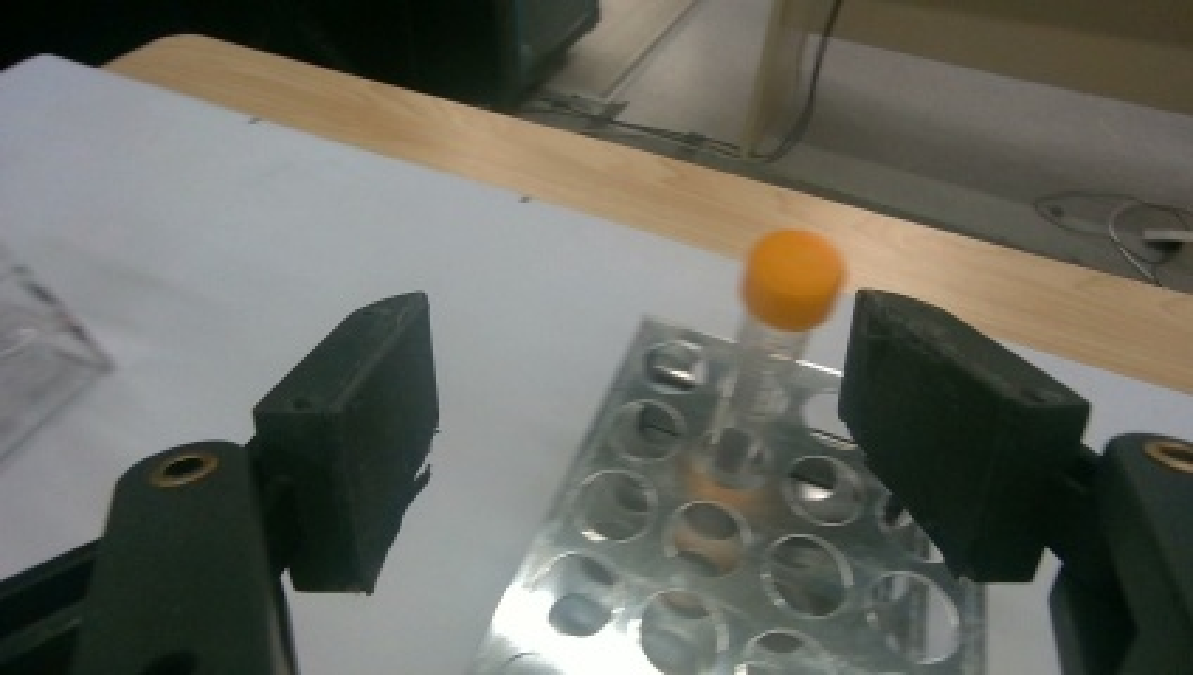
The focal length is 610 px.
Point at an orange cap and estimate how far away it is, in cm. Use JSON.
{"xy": [792, 262], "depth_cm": 12.9}
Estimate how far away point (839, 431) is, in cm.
16.5
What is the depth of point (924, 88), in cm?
189.8
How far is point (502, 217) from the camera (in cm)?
33.6
